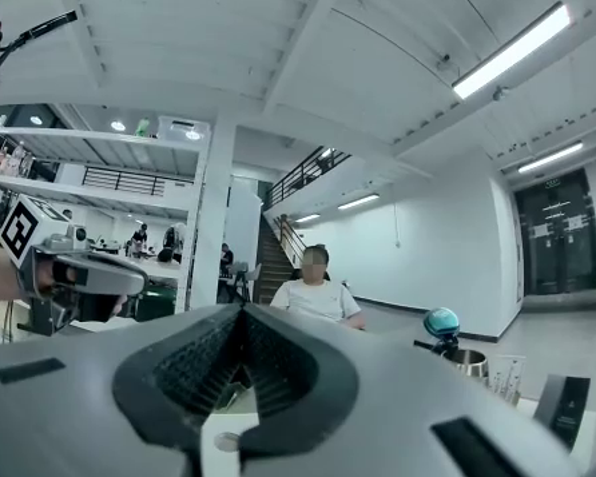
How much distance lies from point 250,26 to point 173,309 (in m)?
2.218

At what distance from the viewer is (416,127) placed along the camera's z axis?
240.0cm

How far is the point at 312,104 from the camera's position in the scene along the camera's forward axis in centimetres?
206.0

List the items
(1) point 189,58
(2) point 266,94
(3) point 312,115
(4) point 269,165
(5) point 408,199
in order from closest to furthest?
(1) point 189,58 → (2) point 266,94 → (3) point 312,115 → (5) point 408,199 → (4) point 269,165

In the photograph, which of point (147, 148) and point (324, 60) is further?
point (324, 60)

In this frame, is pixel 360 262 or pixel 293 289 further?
pixel 360 262

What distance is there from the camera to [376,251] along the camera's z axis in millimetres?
4630

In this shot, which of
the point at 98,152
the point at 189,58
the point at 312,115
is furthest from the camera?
the point at 312,115

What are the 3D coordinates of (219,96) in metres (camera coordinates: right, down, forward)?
(-0.777, -1.515, 1.716)

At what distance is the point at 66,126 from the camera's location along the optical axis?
10.070 ft

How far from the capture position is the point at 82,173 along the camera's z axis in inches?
178.01

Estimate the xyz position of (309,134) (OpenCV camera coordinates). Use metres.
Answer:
(0.175, -1.213, 2.215)

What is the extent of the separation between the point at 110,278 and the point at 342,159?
14.265ft

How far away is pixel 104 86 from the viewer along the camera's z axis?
3.667 feet

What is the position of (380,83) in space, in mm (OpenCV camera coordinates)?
(931, -1522, 1718)

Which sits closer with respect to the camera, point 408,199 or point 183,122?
point 183,122

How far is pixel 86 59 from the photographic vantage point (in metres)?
0.709

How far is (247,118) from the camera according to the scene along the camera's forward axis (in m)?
1.860

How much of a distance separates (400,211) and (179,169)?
4.112 m

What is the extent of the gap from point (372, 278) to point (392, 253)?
30.28 inches

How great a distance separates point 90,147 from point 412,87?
10.179 ft

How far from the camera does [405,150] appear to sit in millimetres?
2660

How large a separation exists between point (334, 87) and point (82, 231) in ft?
7.724
